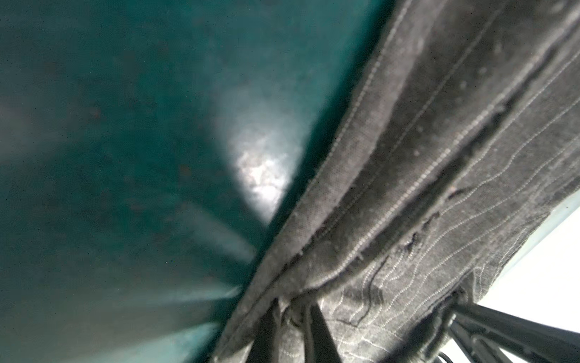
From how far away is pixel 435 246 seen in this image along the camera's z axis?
12.8 centimetres

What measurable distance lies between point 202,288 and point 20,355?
0.039 meters

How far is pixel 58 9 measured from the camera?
28 mm

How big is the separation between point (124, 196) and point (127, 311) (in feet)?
0.115

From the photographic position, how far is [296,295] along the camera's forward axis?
0.092 m

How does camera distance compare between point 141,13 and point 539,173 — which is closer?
point 141,13

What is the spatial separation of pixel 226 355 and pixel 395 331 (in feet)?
0.415

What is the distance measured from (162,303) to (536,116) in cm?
14.5

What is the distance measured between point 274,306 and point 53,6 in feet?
0.295

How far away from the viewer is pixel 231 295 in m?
0.080

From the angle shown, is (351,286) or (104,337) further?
(351,286)

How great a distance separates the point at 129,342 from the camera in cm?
6.9

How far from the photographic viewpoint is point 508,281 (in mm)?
554

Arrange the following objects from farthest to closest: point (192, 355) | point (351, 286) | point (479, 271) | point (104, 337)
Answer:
point (479, 271), point (351, 286), point (192, 355), point (104, 337)

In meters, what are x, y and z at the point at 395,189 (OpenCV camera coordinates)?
(0.033, 0.002, 0.074)

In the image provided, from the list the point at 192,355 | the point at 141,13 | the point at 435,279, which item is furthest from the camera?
the point at 435,279

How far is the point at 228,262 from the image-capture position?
70mm

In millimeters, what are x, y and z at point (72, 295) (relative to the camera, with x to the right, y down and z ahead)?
(-46, 23, 51)

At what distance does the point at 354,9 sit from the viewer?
4.4cm

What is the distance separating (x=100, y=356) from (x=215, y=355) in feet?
0.135

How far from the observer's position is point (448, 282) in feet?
0.519

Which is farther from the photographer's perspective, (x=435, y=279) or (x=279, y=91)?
(x=435, y=279)

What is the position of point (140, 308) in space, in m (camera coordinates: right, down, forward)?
(-0.039, 0.031, 0.063)
